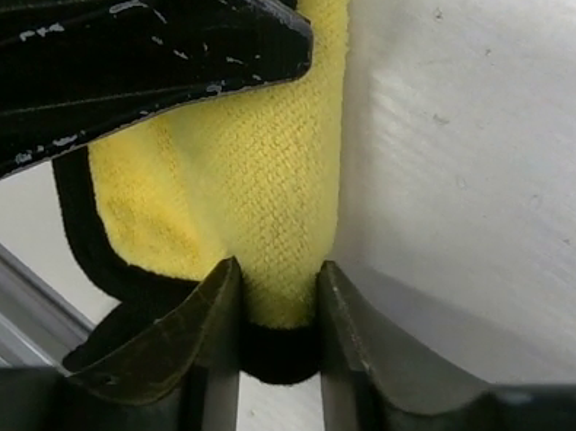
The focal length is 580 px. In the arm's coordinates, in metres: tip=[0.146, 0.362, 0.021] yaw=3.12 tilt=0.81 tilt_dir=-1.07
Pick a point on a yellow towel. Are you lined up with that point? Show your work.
Yellow towel: pixel (213, 181)
Spot straight below the gripper: (280, 274)
Error right in the picture: about -0.012 m
Error up in the picture: about 0.026 m
Picture right, in the arm's axes = (cos(yaw), sin(yaw)) = (cos(3.12), sin(3.12)) = (-1.000, 0.022)
Picture up, in the arm's axes = (-sin(yaw), cos(yaw)) = (-0.022, -1.000)
Move = error right * picture right + error up * picture up = -0.012 * (-1.000, 0.022) + 0.026 * (-0.022, -1.000) = (0.011, -0.026) m
Goal = tip + move = (0.146, 0.362) + (0.011, -0.026) = (0.157, 0.336) m
Distance to move = sqrt(0.011^2 + (-0.026)^2) = 0.028 m
Lined up (within 0.02 m)? 0.028 >= 0.02, so no
